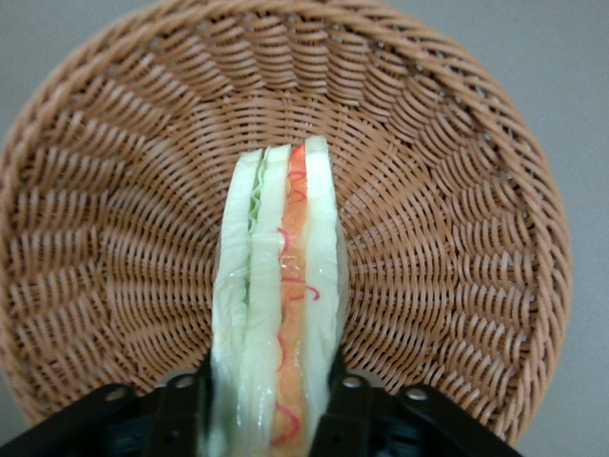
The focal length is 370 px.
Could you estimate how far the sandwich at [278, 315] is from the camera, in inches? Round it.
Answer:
Looks like 5 inches.
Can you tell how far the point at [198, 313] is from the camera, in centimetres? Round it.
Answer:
I'd estimate 23 centimetres.
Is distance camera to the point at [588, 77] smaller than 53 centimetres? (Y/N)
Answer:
Y.
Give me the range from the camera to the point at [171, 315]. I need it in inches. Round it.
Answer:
That's 9 inches.
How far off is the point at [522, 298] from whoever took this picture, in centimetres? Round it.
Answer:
Close to 18 centimetres.
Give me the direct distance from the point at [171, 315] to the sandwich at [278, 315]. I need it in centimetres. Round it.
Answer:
Estimated: 12 centimetres.
